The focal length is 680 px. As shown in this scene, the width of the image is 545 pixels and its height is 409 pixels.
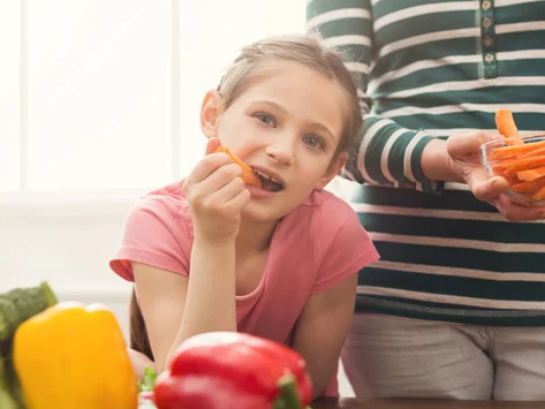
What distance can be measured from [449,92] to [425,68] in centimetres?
6

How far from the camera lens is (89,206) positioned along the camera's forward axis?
1878 millimetres

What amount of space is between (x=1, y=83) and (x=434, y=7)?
4.69 feet

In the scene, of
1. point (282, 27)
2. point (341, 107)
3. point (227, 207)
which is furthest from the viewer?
point (282, 27)

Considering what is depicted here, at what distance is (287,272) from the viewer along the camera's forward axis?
1.02 meters

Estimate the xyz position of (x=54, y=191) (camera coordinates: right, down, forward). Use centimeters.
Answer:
(-63, -4, 196)

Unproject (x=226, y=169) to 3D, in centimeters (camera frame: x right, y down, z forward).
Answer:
(-5, -4, 77)

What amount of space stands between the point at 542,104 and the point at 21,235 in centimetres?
148

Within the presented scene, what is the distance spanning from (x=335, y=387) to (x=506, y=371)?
0.93 ft

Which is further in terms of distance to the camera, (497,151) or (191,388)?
(497,151)

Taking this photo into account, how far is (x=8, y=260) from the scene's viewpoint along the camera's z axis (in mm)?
1984

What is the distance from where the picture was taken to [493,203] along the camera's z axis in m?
0.90

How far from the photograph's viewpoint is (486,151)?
821 millimetres

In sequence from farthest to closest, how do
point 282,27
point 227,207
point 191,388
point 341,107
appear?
point 282,27, point 341,107, point 227,207, point 191,388

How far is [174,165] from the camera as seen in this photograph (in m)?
1.91

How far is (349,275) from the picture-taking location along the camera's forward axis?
104 centimetres

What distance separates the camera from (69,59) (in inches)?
78.4

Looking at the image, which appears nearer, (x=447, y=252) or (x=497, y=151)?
(x=497, y=151)

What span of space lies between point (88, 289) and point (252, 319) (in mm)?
917

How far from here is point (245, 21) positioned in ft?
6.19

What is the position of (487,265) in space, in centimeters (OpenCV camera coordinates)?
(34, 10, 108)

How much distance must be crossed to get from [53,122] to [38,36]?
0.83 feet

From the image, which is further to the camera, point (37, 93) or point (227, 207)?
point (37, 93)
